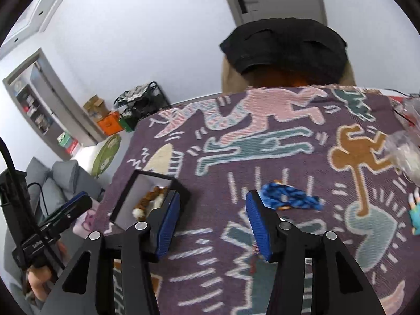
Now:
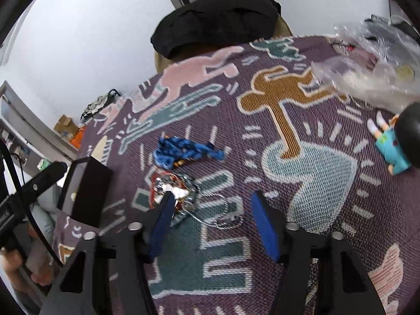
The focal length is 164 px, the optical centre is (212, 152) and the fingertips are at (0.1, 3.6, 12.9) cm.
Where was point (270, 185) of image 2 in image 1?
[349, 235]
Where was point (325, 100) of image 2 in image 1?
[387, 170]
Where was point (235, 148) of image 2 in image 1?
[327, 201]
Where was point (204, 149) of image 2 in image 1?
[312, 201]
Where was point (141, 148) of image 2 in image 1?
[230, 177]
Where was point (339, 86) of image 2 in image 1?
[400, 162]
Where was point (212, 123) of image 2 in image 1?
[308, 172]
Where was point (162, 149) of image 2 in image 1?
[269, 191]
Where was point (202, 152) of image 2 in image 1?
[310, 204]
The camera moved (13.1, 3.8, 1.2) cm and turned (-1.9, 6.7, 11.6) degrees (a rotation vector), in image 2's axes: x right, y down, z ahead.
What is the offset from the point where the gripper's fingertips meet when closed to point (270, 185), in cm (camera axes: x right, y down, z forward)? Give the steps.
Same point in image 1: (349, 235)
Lens distortion: too large to triangulate
Depth by eye ≈ 16.0 cm
Right of the camera ≈ 6.1 cm
Down from the camera ≈ 3.4 cm
Offset = (right, down, depth) - fingertips = (6.1, 3.4, 16.0) - (0.1, 3.6, 12.9) = (6.0, -0.2, 3.1) cm
Between the fingers? no
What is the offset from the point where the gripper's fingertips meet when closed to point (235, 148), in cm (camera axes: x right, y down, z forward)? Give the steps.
Same point in image 1: (327, 201)
Lens distortion: too large to triangulate
Depth by eye ≈ 20.2 cm
Right of the camera = (x - centre x) · depth / focal length = (235 - 212) · 20.2 / 164 = 2.8 cm
Down from the camera = (y - centre y) · depth / focal length = (148 - 152) · 20.2 / 164 = -0.5 cm
Offset = (right, down, depth) - fingertips = (2.8, -0.5, 20.2) - (0.1, 3.6, 12.9) = (2.7, -4.1, 7.3) cm
Between the fingers? no
